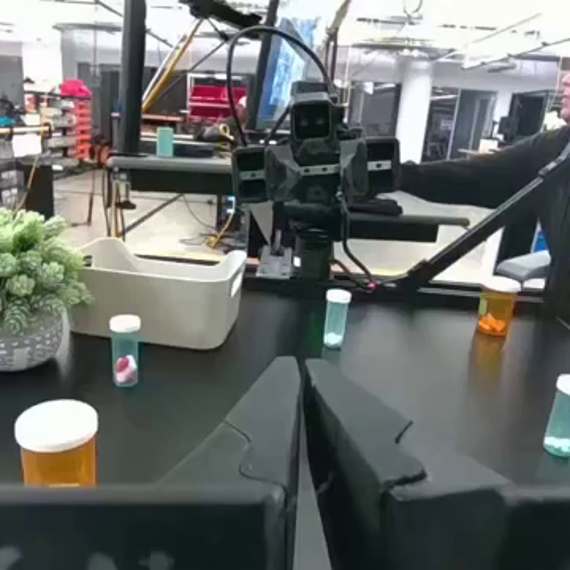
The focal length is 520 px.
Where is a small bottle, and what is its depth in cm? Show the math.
Position in the image: (122, 371)
Edges: (125, 315), (125, 387)
Size in pixels = 387 − 315 = 72 px
True size ≈ 5.9 cm
Distance from the camera = focal length × true size ÷ size in pixels = 520 × 5.9 ÷ 72 = 42.6 cm
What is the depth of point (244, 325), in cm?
50.0
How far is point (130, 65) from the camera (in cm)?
77.7
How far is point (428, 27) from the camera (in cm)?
294.2
